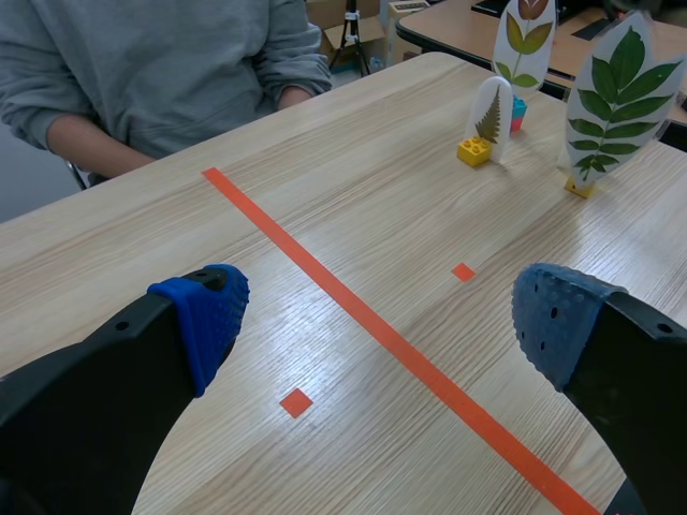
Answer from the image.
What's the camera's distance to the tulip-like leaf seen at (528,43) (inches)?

21.0 inches

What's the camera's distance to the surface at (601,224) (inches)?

19.5 inches

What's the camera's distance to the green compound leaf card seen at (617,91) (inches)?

16.6 inches

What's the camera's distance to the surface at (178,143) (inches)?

29.2 inches

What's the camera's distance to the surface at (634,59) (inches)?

15.4 inches

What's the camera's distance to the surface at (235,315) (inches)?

4.4 inches

